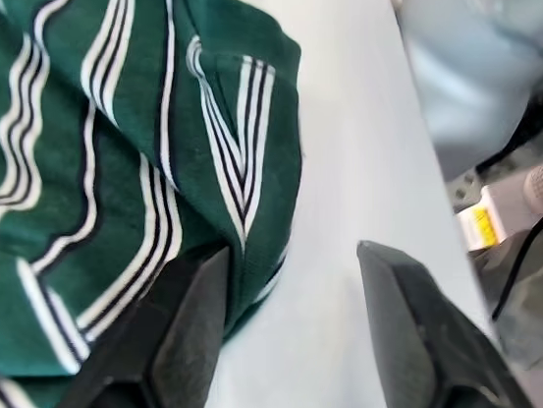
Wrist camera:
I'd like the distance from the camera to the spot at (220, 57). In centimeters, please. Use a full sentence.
The depth of the spot at (220, 57) is 11.9 cm.

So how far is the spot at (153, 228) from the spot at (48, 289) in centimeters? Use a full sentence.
The real-world distance between the spot at (153, 228) and the spot at (48, 289) is approximately 3.1 cm.

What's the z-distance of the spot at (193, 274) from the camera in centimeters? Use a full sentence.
The estimated depth of the spot at (193, 274) from the camera is 6.9 cm.

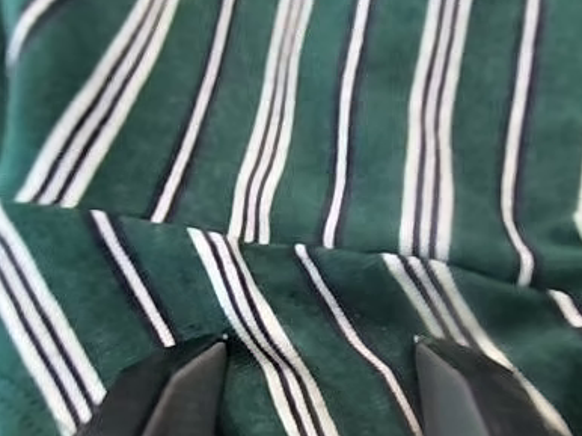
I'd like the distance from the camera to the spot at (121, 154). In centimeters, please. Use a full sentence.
The depth of the spot at (121, 154) is 11.5 cm.

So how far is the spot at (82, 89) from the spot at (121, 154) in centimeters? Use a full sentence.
The real-world distance between the spot at (82, 89) and the spot at (121, 154) is approximately 1.8 cm.

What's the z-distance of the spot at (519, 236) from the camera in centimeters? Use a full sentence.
The estimated depth of the spot at (519, 236) from the camera is 10.2 cm.

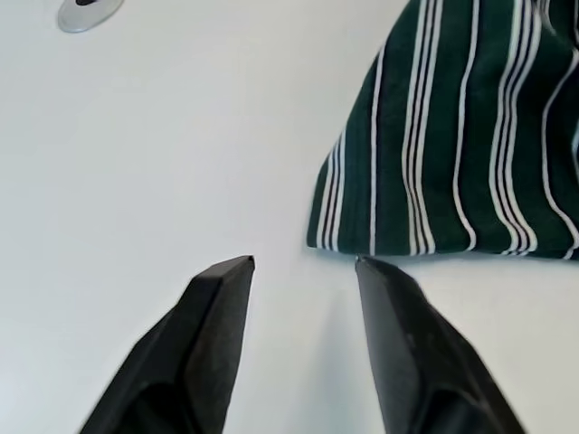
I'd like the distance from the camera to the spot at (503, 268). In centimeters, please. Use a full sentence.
The depth of the spot at (503, 268) is 13.6 cm.

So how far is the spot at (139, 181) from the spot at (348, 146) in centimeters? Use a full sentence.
The real-world distance between the spot at (139, 181) and the spot at (348, 146) is approximately 14.0 cm.

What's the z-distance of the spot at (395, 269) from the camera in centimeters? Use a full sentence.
The estimated depth of the spot at (395, 269) from the camera is 8.0 cm.

